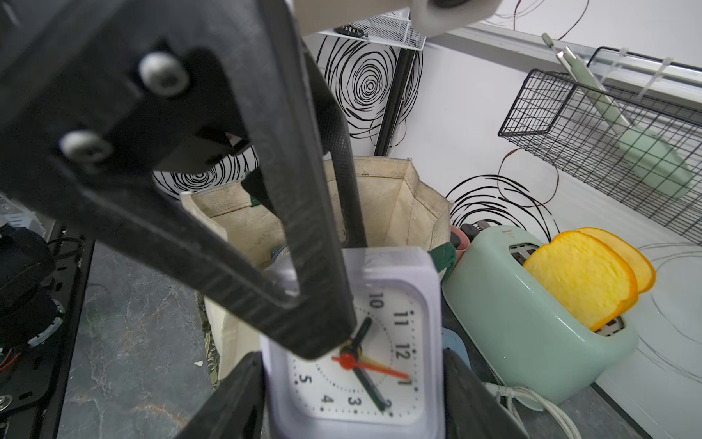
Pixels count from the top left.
* **the clock at (388,388) distance to camera:** 3 in
* **closer one (the spot at (107,326), the spot at (541,199)):** the spot at (107,326)
* **depth of the bag at (412,201):** 16 in
* **the spot at (146,245) distance from lens:** 2 in
* **camera distance the spot at (604,21) minus the spot at (46,347):** 3 in
* **distance from camera to the spot at (484,320):** 17 in
